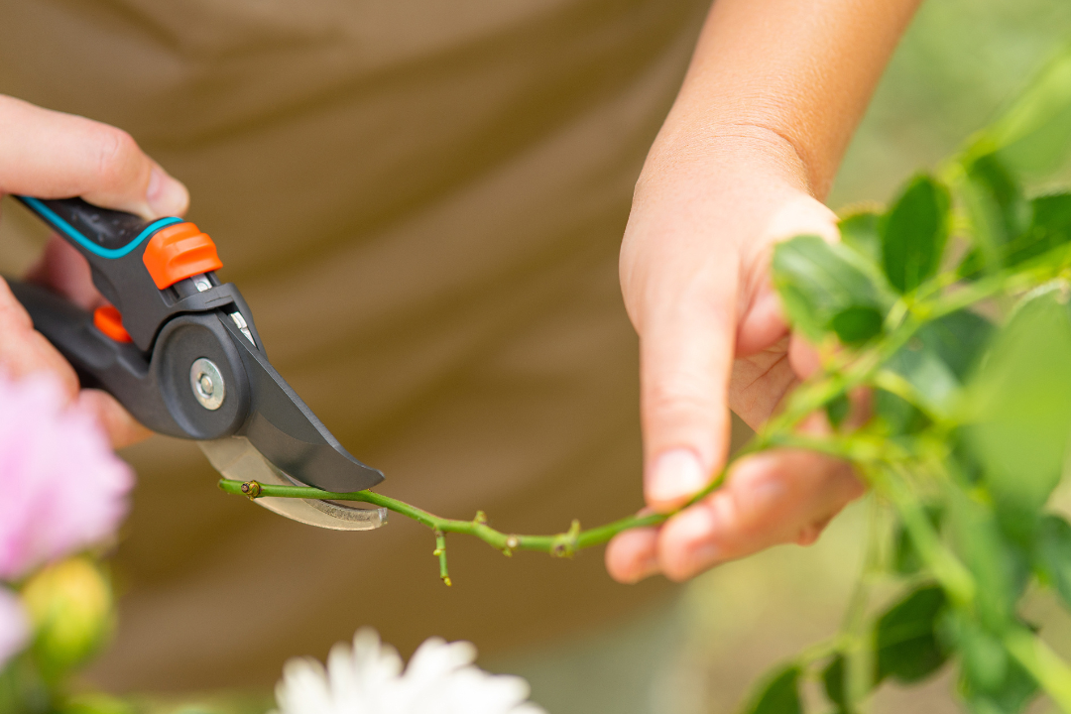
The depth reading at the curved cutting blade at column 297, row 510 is 36.0 centimeters.
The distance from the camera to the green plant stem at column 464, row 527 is 31.1 centimeters.
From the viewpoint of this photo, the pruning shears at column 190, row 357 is 37.0 centimeters away.
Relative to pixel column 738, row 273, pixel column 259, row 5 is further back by 14.5 centimeters.
